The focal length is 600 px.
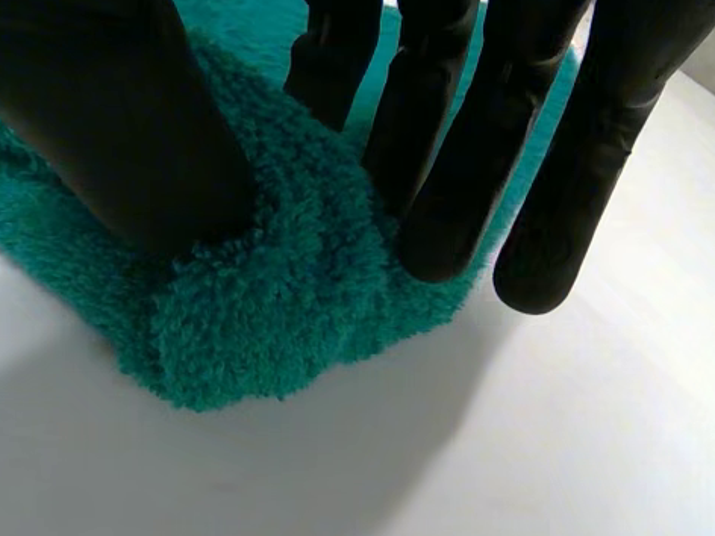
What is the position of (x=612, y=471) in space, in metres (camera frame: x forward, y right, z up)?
(0.151, 0.066, -0.053)

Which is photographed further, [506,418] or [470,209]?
[506,418]

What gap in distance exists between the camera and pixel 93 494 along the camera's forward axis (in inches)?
3.69

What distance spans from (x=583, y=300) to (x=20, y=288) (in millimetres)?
169

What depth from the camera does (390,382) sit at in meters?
0.138

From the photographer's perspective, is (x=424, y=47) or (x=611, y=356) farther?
(x=611, y=356)

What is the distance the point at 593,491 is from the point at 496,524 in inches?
1.35

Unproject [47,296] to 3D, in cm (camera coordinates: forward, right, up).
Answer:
(11.2, -5.9, -0.5)

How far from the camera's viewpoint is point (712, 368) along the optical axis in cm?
21.1

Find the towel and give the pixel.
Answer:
(265, 302)

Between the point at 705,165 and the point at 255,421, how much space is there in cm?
39.2

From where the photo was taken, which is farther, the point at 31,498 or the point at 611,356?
the point at 611,356

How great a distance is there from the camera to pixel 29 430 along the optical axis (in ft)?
0.315

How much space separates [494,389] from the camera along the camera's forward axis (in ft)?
0.501

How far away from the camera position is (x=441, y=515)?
11.9 cm

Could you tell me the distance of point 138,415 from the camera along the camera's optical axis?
0.106 meters

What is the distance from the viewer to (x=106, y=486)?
0.095m

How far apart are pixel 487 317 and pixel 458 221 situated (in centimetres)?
6.3
